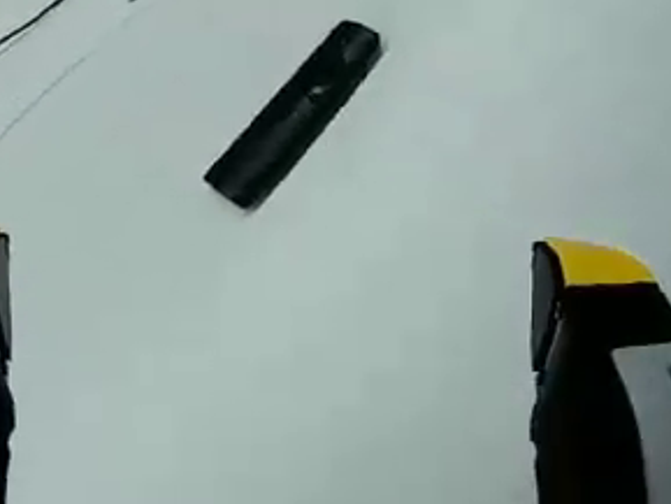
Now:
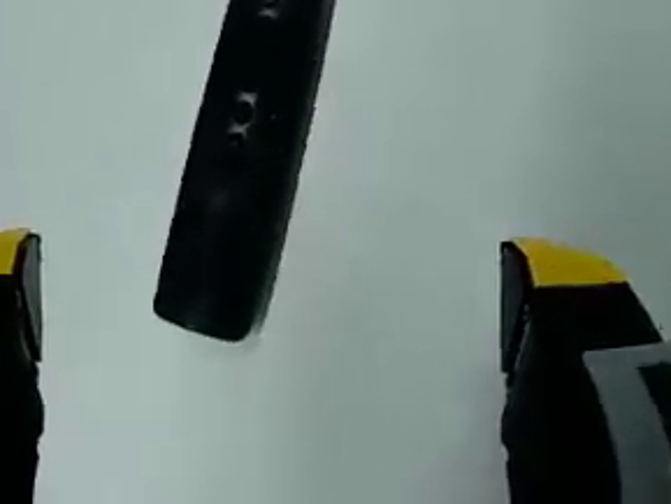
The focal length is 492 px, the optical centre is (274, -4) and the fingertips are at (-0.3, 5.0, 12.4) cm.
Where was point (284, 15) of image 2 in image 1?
[349, 56]
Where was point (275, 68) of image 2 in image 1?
[334, 80]
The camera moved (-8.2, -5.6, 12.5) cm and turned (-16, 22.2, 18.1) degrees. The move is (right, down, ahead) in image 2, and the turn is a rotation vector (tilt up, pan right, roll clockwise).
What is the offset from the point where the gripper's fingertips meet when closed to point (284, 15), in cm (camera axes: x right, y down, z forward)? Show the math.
Same point in image 1: (349, 56)
Lens distortion: small
Corrected for the turn = (349, 56) rotated by (16, -22.2, -18.1) degrees = (150, -78)
Parallax in x = 150 - 284 = -134 px
Pixels from centre = 150 - 274 = -124 px
Depth = (focal length · move right - pixels from centre · move ahead) / parallax = (492 · (-8.2) - (-124) · 12.5) / (-134) = (-4034.4 - (-1550)) / (-134) = -2484.4 / (-134) = 18.5 cm
Right of the camera = (x - centre x) · depth / focal length = (284 - 274) · 18.5 / 492 = 0.4 cm
Down from the camera = (y - centre y) · depth / focal length = (15 - (-4)) · 18.5 / 492 = 0.7 cm
From the fingertips = (right, down, depth) - fingertips = (0.4, 0.7, 18.5) - (-0.3, 5.0, 12.4) = (0.7, -4.3, 6.1) cm
Would closing now pinch that exact spot? no
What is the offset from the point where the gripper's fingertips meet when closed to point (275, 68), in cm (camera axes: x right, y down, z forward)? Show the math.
Same point in image 1: (334, 80)
Lens distortion: small
Corrected for the turn = (334, 80) rotated by (16, -22.2, -18.1) degrees = (144, -50)
Parallax in x = 144 - 275 = -131 px
Pixels from centre = 144 - 274 = -130 px
Depth = (focal length · move right - pixels from centre · move ahead) / parallax = (492 · (-8.2) - (-130) · 12.5) / (-131) = (-4034.4 - (-1625)) / (-131) = -2409.4 / (-131) = 18.4 cm
Right of the camera = (x - centre x) · depth / focal length = (275 - 274) · 18.4 / 492 = 0.0 cm
Down from the camera = (y - centre y) · depth / focal length = (68 - (-4)) · 18.4 / 492 = 2.7 cm
From the fingertips = (right, down, depth) - fingertips = (0.0, 2.7, 18.4) - (-0.3, 5.0, 12.4) = (0.3, -2.3, 6.0) cm
Would closing now pinch that exact spot? no
